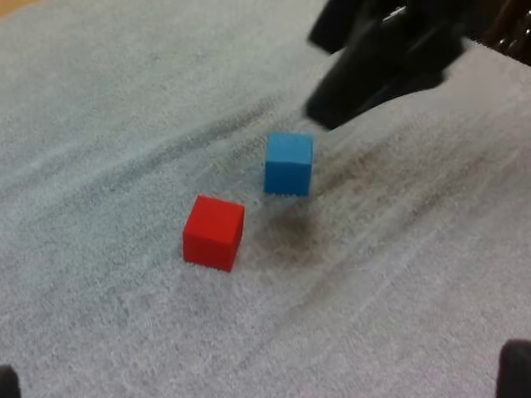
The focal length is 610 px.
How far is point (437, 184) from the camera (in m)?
0.521
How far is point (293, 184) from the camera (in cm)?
51.6
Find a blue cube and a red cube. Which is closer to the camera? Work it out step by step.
Blue cube: at (290, 163), depth ≈ 50.6 cm
Red cube: at (214, 232), depth ≈ 45.3 cm
Depths: 45.3 < 50.6
Closer to the camera: red cube
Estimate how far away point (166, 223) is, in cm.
50.5
